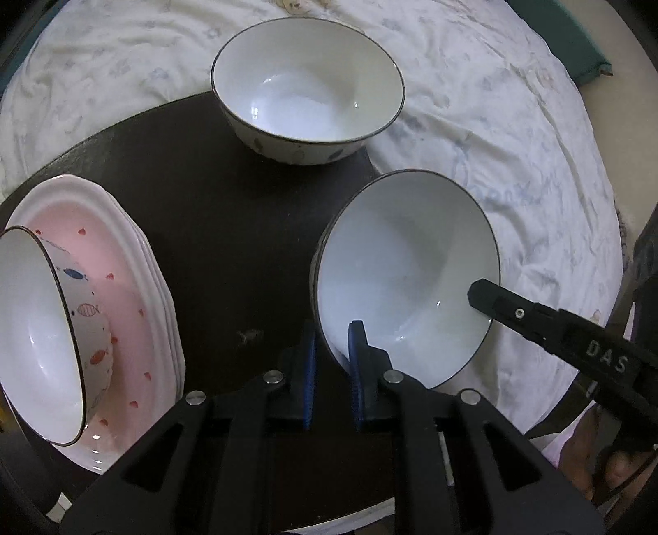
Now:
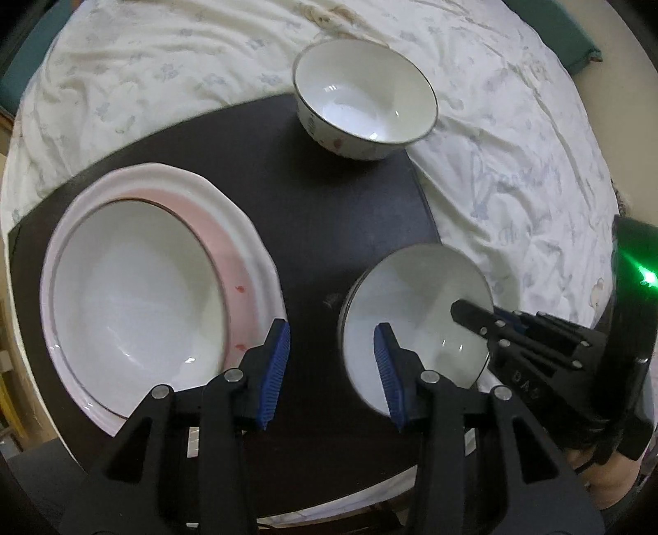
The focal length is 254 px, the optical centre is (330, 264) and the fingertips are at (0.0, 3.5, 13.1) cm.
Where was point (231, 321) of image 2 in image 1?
[119, 350]
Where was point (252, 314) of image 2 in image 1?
[149, 347]
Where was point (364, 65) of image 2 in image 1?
[319, 49]
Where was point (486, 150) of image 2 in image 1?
[474, 158]
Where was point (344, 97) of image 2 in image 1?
[294, 88]
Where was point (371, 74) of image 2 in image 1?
[327, 59]
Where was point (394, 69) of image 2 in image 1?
[354, 51]
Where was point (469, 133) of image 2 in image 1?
[454, 137]
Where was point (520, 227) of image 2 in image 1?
[510, 255]
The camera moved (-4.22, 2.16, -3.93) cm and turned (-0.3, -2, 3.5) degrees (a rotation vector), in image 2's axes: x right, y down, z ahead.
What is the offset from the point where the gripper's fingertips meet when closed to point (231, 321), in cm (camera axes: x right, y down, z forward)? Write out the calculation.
Match in image 1: (119, 350)
Lens distortion: too large to triangulate
Estimated depth ≈ 15.1 cm
Right of the camera ≈ -6.3 cm
Down from the camera ≈ 3.6 cm
From the fingertips = (right, down, depth) - fingertips = (-6.3, 3.6, 15.1) - (0.0, 3.5, 13.1) = (-6.3, 0.1, 2.0) cm
If I closed now, would that point be between the fingertips? no
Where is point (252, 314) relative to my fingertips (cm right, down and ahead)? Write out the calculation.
Match in image 1: (149, 347)
Lens distortion: too large to triangulate
Estimated depth ≈ 14.5 cm
Right of the camera ≈ -4.7 cm
Down from the camera ≈ 3.0 cm
From the fingertips = (right, down, depth) - fingertips = (-4.7, 3.0, 14.5) - (0.0, 3.5, 13.1) = (-4.7, -0.5, 1.4) cm
If I closed now, would that point be between the fingertips? no
